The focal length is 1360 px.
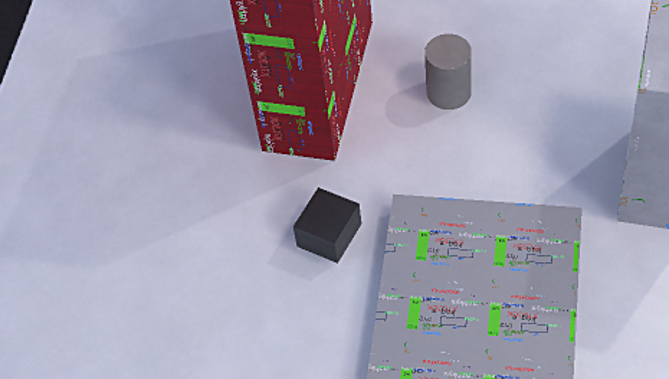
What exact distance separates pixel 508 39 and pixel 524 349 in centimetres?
33.1

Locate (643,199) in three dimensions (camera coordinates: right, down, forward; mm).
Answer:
(250, 8, 1091)

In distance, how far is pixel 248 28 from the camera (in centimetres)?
106.1

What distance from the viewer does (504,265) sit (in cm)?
108.7

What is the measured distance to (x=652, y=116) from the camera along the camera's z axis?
3.290ft

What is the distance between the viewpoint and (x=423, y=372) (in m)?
1.039

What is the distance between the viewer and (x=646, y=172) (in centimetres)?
106.0

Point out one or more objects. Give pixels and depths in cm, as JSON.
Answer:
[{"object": "block", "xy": [327, 225], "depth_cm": 111.1}]

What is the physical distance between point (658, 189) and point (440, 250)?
0.592ft

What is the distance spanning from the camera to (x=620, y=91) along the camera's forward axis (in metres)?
1.203

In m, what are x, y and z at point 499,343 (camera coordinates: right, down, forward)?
(0.128, 0.119, 1.048)

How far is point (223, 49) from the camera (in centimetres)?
126.7

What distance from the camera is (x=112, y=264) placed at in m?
1.143
